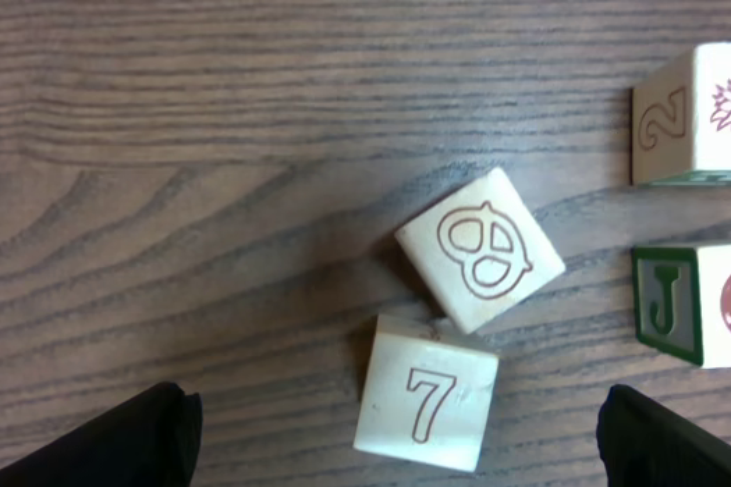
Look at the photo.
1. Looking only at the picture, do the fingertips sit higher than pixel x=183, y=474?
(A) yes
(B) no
(A)
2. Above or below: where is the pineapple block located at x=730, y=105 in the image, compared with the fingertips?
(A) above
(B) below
(A)
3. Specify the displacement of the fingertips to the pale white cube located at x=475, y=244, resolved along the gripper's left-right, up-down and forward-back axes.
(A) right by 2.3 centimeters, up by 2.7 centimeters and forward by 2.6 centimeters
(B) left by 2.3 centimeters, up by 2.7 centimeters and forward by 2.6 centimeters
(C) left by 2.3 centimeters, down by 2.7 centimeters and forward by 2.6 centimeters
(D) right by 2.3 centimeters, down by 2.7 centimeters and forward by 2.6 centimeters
(A)
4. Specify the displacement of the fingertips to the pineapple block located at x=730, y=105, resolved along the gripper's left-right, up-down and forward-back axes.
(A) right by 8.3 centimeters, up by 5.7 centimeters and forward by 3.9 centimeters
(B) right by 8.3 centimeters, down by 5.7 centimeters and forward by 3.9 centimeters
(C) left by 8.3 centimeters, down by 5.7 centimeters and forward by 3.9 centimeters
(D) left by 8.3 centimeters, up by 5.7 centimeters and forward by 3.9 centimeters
(A)
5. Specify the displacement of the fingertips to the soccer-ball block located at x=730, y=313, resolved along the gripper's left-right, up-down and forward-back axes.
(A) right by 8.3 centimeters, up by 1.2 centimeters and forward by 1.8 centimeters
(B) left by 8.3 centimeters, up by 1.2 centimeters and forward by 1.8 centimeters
(A)
